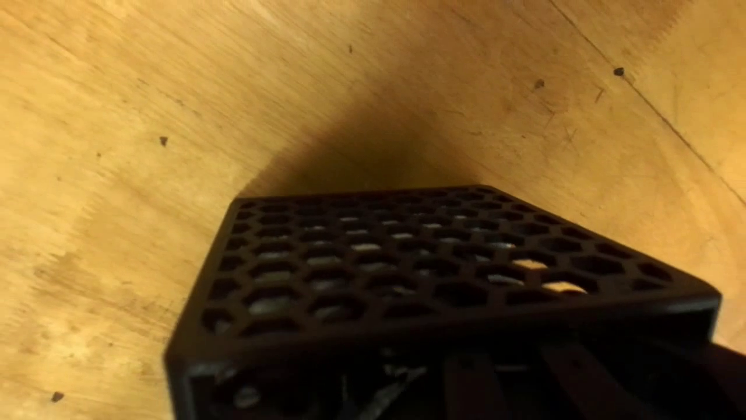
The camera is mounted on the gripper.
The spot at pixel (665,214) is 0.0 inches above the table.
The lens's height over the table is 8.3 inches.
